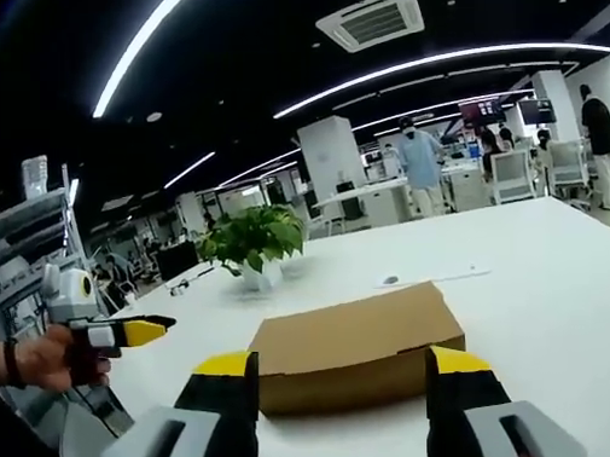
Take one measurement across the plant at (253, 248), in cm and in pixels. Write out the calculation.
Real span ≈ 19.6 cm
Edge pixels: (244, 210), (259, 272)
Span in pixels = √((259 − 244)² + (272 − 210)²) = 64 px
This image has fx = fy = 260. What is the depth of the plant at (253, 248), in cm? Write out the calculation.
Distance from the camera = focal length × real span ÷ span in pixels = 260 × 19.6 ÷ 64 = 79.6 cm
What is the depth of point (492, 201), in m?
2.27
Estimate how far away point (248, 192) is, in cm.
545.8
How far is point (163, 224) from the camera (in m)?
5.00
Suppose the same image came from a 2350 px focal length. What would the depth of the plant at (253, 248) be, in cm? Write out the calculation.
Distance from the camera = focal length × real span ÷ span in pixels = 2350 × 19.6 ÷ 64 = 719.7 cm
